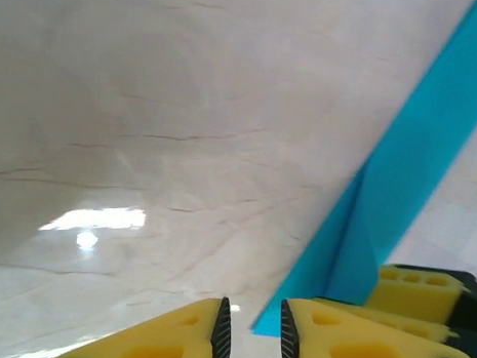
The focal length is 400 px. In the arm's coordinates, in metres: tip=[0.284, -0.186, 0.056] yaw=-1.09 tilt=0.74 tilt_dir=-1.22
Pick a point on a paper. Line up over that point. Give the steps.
Paper: pixel (422, 155)
Going straight down, the gripper lands at: (162, 234)
Error right in the image ≈ 0.158 m
Error up in the image ≈ -0.032 m, ignoring height (the point only appears above the landing spot because of the viewpoint)
Image right, in the arm's axes = (cos(yaw), sin(yaw)) = (cos(-1.09), sin(-1.09)) = (0.462, -0.887)
Image up, in the arm's axes = (-sin(yaw), cos(yaw)) = (0.887, 0.462)
Move = error right * image right + error up * image up = 0.158 * (0.462, -0.887) + (-0.032) * (0.887, 0.462) = (0.045, -0.155) m
Target = tip + move = (0.284, -0.186) + (0.045, -0.155) = (0.329, -0.341) m
Distance to move = sqrt(0.045^2 + (-0.155)^2) = 0.161 m
Lined up before moving (within 0.02 m)? 0.161 >= 0.02, so no
